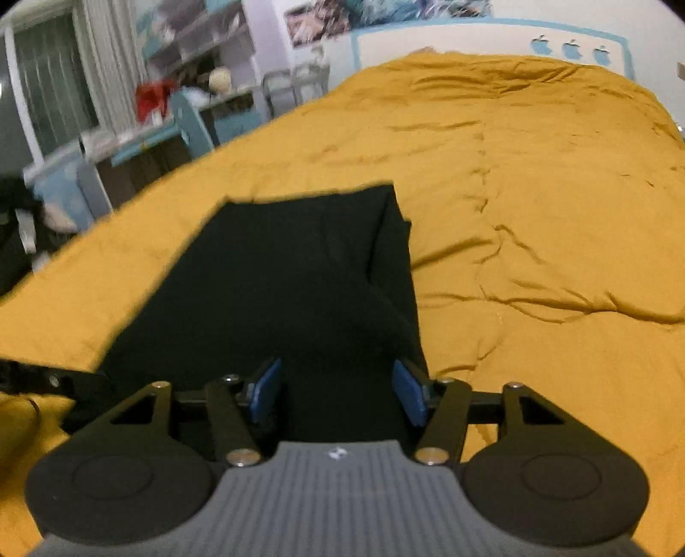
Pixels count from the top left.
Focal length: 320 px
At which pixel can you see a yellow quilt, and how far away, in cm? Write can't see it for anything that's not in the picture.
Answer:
(535, 193), 35.1 cm
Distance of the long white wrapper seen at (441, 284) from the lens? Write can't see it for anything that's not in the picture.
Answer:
can't see it
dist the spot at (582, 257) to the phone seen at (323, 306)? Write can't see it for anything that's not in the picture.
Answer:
can't see it
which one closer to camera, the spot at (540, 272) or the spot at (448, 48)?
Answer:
the spot at (540, 272)
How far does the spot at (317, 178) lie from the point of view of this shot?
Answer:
around 51.8 cm
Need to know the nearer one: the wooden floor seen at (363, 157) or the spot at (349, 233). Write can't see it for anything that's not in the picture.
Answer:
can't see it
